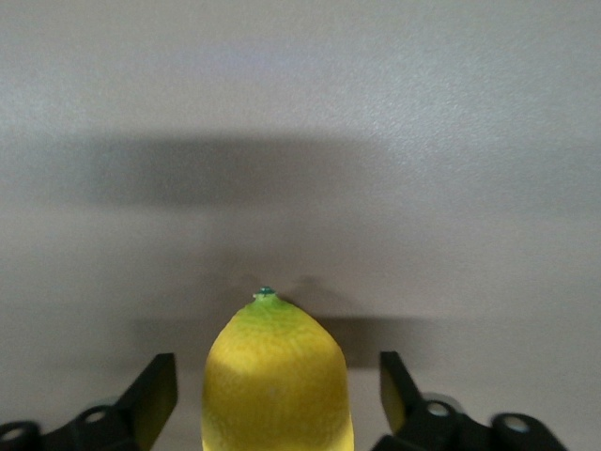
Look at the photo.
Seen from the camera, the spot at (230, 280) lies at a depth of 6.6 inches.
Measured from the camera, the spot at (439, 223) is 6.2 inches away.
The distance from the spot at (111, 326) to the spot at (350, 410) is 4.9 inches.
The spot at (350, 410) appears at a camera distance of 7.1 inches.
